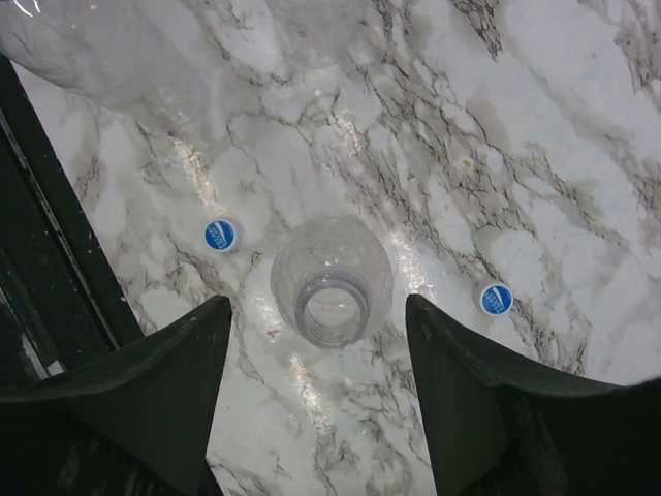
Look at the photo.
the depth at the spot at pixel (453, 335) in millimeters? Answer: 102 mm
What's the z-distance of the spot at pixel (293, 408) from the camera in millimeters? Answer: 370 mm
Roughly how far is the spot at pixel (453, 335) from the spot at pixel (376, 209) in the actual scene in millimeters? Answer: 255 mm
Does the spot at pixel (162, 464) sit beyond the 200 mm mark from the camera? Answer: no
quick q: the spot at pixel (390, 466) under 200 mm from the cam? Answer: no
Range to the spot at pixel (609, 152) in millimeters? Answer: 342 mm
